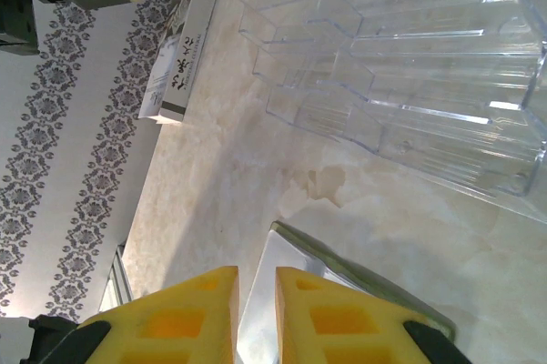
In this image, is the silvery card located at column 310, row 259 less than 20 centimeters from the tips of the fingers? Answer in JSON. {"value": true}
